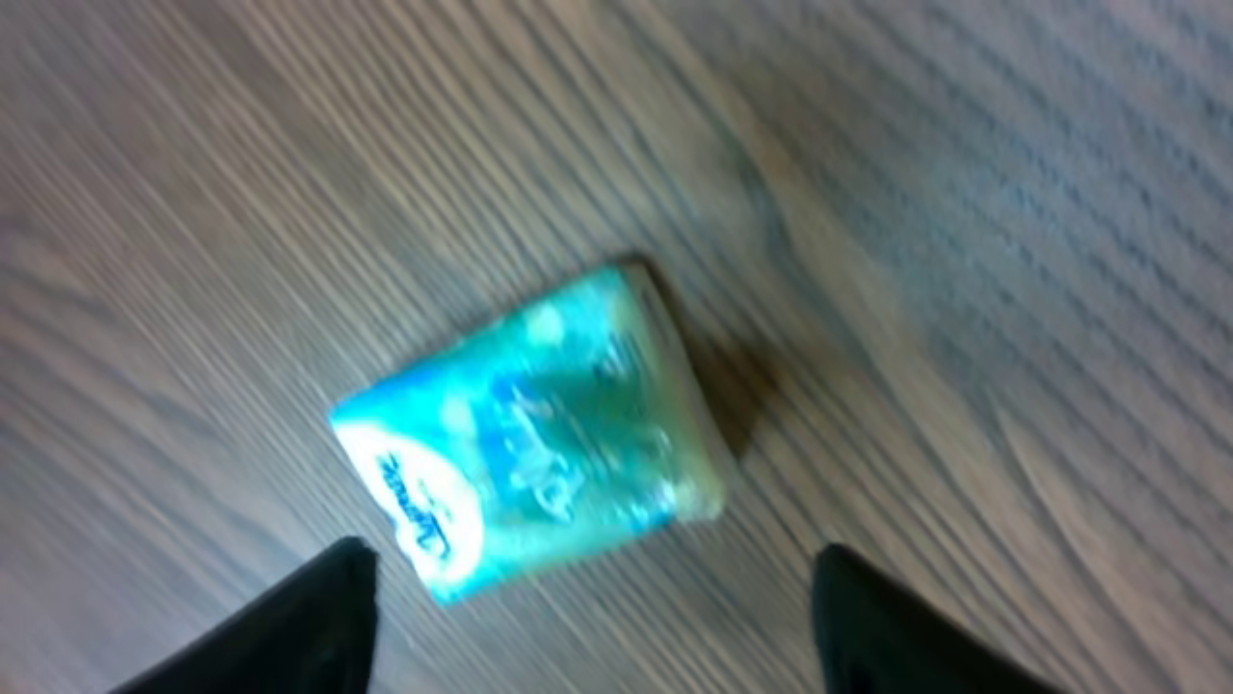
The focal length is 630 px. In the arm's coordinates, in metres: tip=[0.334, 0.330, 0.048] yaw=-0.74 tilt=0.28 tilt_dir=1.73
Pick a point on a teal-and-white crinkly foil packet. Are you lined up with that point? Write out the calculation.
Teal-and-white crinkly foil packet: pixel (532, 446)
Going straight down, the gripper lands at: (640, 494)
Offset right in the picture: about -0.022 m
Offset up in the picture: about 0.009 m
Picture right, in the arm's axes = (cos(yaw), sin(yaw)) = (cos(-0.74), sin(-0.74)) = (0.738, -0.674)
Picture up, in the arm's axes = (-sin(yaw), cos(yaw)) = (0.674, 0.738)
Move = offset right * picture right + offset up * picture up = -0.022 * (0.738, -0.674) + 0.009 * (0.674, 0.738) = (-0.010, 0.021) m
New position = tip + move = (0.334, 0.330) + (-0.010, 0.021) = (0.324, 0.351) m
Length of the move = sqrt((-0.010)^2 + 0.021^2) = 0.023 m
Lined up (within 0.02 m)? 0.023 >= 0.02, so no
